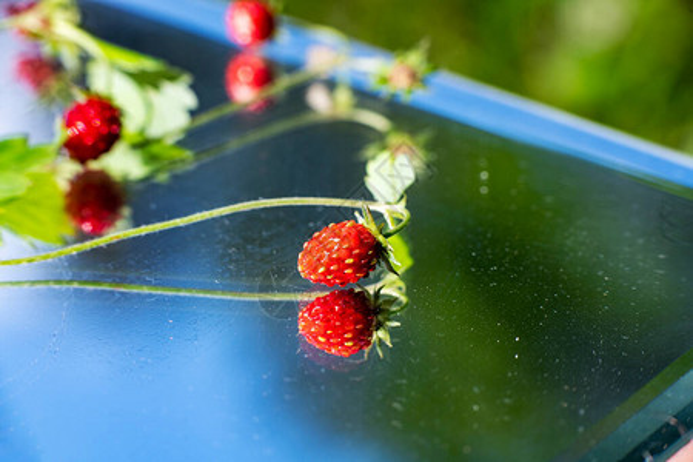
Q: Give your best guess for how wide the red strawberry at <341, 254> is. Use a full sentence.
A: A grasp on the red strawberry at <341, 254> requires a jaw opening of about 0.9 cm.
Q: Depth of the red strawberry at <341, 254> from the viewer? Use a full sentence.
A: From the viewpoint of this photo, the red strawberry at <341, 254> is 19.7 cm away.
Q: Distance of the strawberry stem at <253, 100> from the lens? Use a full sentence.
A: The strawberry stem at <253, 100> appears at a camera distance of 27.8 cm.
Q: how long is the red strawberry at <341, 254>
Use a full sentence.
A: The span of the red strawberry at <341, 254> along its longest direction is 1.3 cm.
